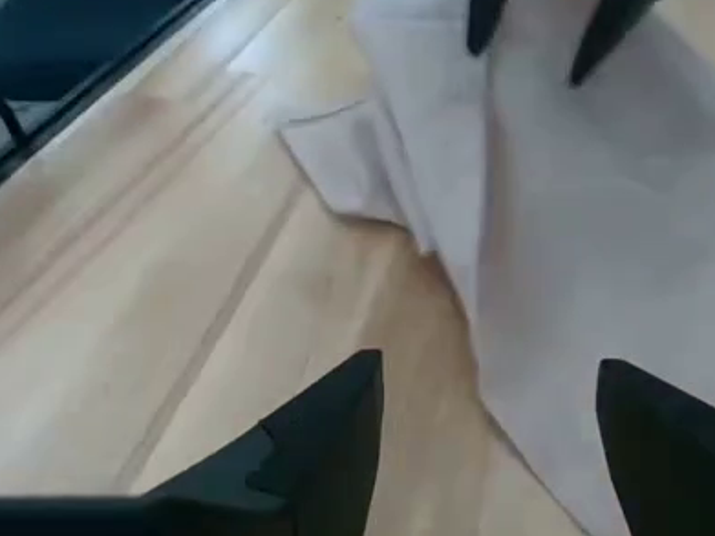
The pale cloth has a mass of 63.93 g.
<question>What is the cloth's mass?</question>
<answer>The cloth's mass is 63.93 g.</answer>
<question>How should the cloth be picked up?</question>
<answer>Pinch a raised fold or a corner gently between the fingers and lift it slowly.</answer>
<question>Under 50 centimeters from the camera, the towel at <653, 200>?</question>
<answer>yes</answer>
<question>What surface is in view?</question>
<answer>A light wooden surface</answer>
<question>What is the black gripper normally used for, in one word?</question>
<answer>Grasping</answer>
